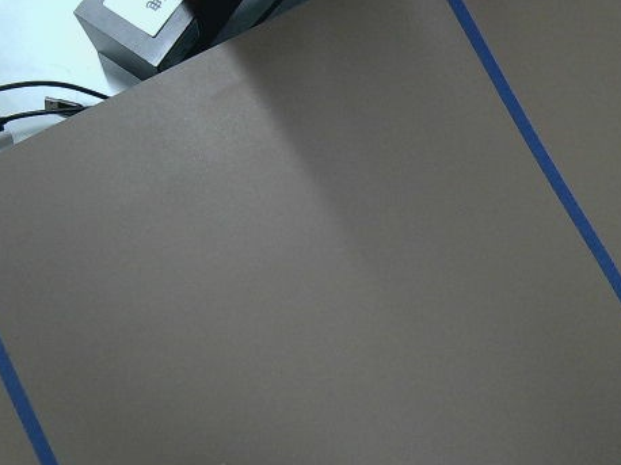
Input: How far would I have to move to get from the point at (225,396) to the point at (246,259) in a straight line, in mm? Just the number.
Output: 94
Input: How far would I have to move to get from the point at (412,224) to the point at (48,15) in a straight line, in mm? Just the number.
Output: 372
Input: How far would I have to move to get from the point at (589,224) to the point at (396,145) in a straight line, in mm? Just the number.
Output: 150
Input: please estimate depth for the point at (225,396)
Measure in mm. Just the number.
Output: 421
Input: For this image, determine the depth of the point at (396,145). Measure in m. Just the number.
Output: 0.455
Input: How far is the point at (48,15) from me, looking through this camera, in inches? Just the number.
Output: 21.6
